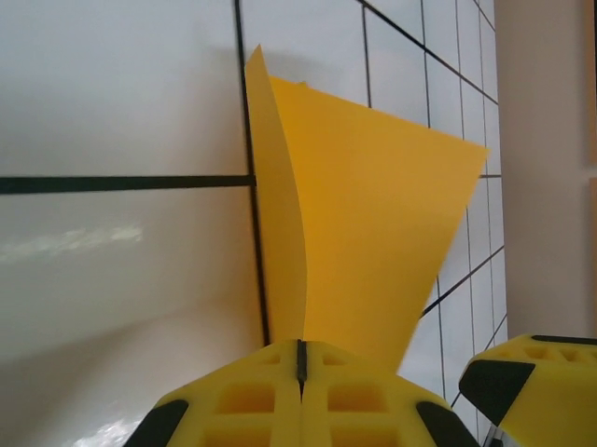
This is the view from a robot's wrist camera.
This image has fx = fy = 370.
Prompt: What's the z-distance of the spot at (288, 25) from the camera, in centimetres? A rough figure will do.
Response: 16 centimetres from the camera.

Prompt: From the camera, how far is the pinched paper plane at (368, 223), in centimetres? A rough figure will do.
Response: Its depth is about 12 centimetres.

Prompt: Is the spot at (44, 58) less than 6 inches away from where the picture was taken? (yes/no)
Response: yes

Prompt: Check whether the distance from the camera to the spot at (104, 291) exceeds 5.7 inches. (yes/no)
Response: no

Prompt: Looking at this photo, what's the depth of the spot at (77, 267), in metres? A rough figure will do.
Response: 0.09 metres from the camera.

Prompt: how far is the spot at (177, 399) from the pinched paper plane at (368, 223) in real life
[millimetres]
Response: Roughly 80 millimetres in a straight line.

